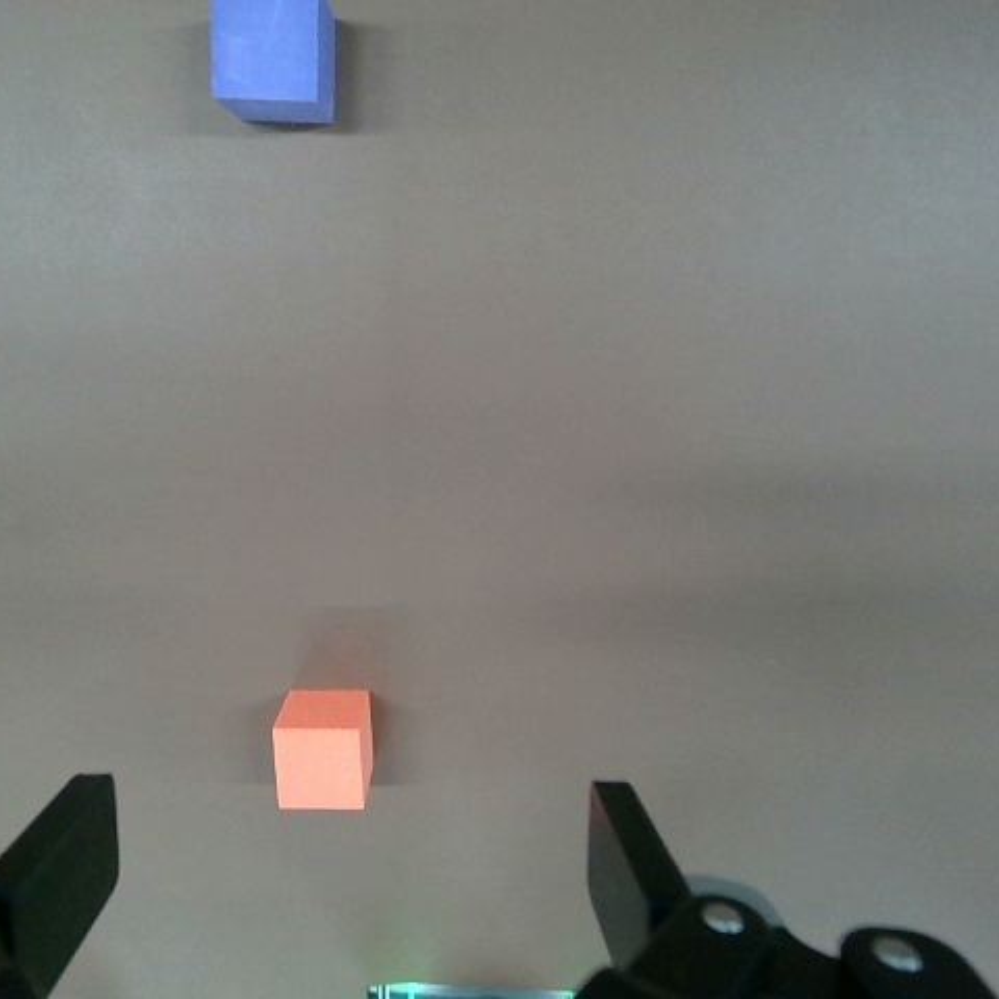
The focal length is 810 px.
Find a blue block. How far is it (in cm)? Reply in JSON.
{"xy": [271, 46], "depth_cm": 43.9}
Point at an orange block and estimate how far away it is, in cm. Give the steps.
Pixel: (321, 729)
Edge pixels: (322, 689), (322, 808)
Size in pixels = 808 − 689 = 119 px
True size ≈ 8.3 cm
Depth = focal length × true size ÷ size in pixels = 810 × 8.3 ÷ 119 = 56.5 cm
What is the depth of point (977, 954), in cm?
63.0
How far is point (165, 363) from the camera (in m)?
0.546
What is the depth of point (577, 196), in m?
0.505
